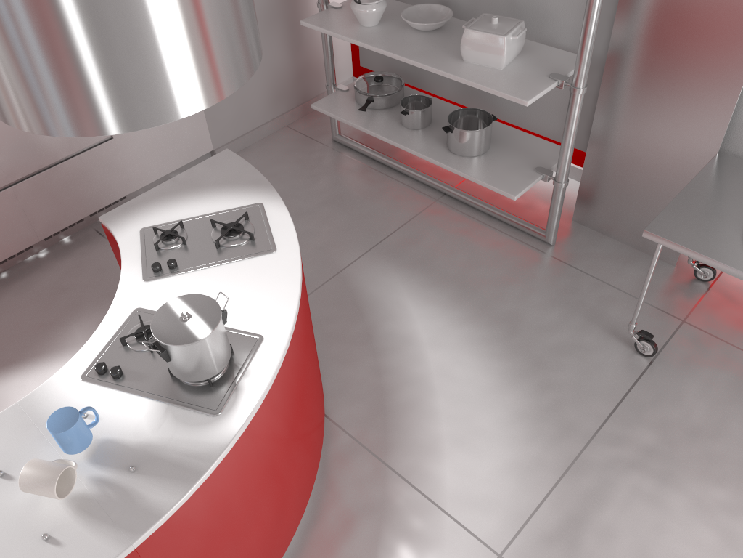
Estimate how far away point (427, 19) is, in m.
3.355
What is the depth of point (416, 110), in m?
3.602
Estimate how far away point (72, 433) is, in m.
1.616
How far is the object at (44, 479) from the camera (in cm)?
156.9
